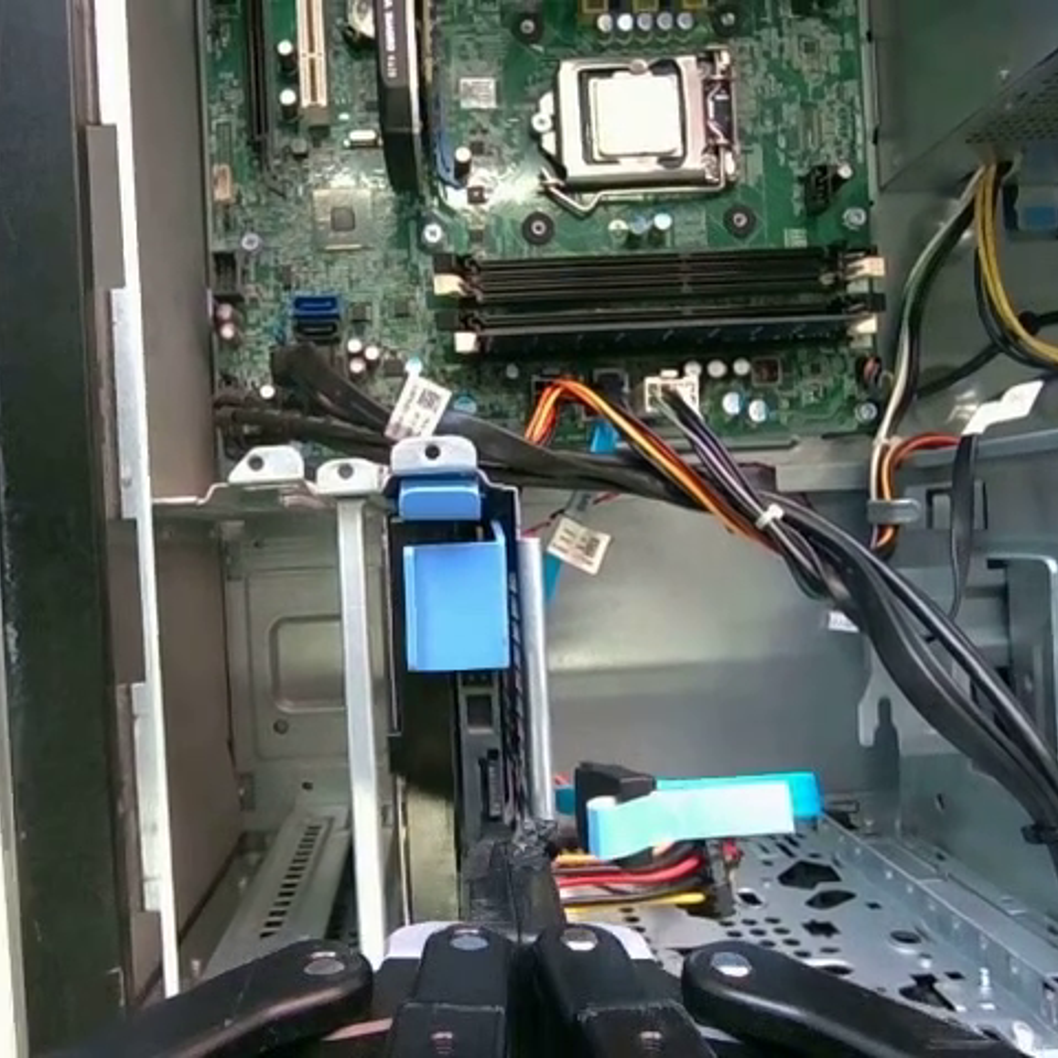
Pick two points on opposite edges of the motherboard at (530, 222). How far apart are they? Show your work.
Actual size ≈ 24.4 cm
Edge pixels: (210, 222), (869, 222)
Size in the image = 869 - 210 = 659 px
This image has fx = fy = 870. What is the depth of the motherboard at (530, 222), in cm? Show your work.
Depth = focal length * actual size / size in the image = 870 * 24.4 / 659 = 32.2 cm
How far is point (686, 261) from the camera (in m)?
0.317
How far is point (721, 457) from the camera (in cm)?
27.3
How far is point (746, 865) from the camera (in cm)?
30.4
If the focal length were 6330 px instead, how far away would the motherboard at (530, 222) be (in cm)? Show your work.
Depth = focal length * actual size / size in the image = 6330 * 24.4 / 659 = 234.4 cm
